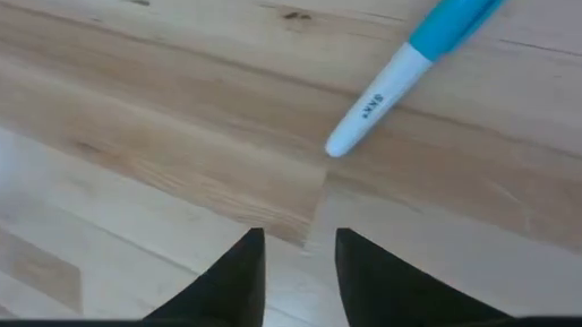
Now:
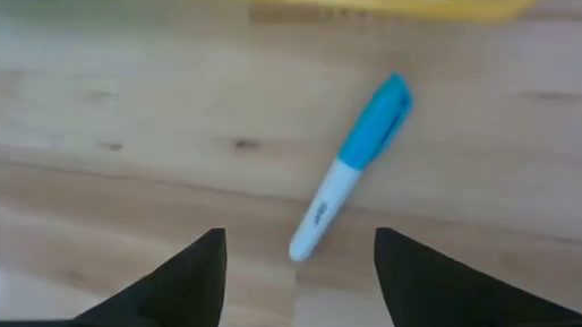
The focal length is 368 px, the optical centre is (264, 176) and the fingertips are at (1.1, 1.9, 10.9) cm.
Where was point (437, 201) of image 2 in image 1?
[506, 113]
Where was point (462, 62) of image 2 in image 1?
out of view
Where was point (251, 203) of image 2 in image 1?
[292, 87]
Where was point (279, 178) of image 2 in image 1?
[329, 61]
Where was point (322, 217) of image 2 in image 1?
[373, 111]
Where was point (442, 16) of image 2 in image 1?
out of view
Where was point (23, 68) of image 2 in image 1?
out of view
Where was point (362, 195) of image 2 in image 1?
[420, 94]
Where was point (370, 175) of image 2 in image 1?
[438, 71]
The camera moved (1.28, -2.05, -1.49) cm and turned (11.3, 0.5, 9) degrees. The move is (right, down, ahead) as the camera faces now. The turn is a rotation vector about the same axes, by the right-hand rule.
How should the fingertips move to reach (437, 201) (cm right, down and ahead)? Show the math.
Match in image 1: (506, 113)
Lens distortion: small
Corrected for the turn = (506, 113) rotated by (-11.3, -0.5, -9) degrees = (489, 150)
Shift in x = 489 - 437 = 52 px
Pixels from centre = 489 - 264 = 225 px
Depth = (focal length * move right - pixels from centre * move ahead) / shift = (368 * 1.28 - 225 * (-1.49)) / 52 = (471.04 - (-335.25)) / 52 = 806.29 / 52 = 15.5 cm
Right of the camera = (x - centre x) * depth / focal length = (437 - 264) * 15.5 / 368 = 7.3 cm
Down from the camera = (y - centre y) * depth / focal length = (201 - 176) * 15.5 / 368 = 1.1 cm
From the fingertips = (right, down, depth) - fingertips = (7.3, 1.1, 15.5) - (1.1, 1.9, 10.9) = (6.2, -0.8, 4.6) cm
Between the fingers? no
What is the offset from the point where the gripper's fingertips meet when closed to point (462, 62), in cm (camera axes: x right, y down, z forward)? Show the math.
Match in image 1: out of view, so can't triangulate
Depth by eye: about 13.6 cm
Right of the camera = (x - centre x) * depth / focal length = (462 - 264) * 13.6 / 368 = 7.3 cm
Down from the camera = (y - centre y) * depth / focal length = (62 - 176) * 13.6 / 368 = -4.2 cm
From the fingertips = (right, down, depth) - fingertips = (7.3, -4.2, 13.6) - (1.1, 1.9, 10.9) = (6.2, -6.1, 2.7) cm
Between the fingers? no
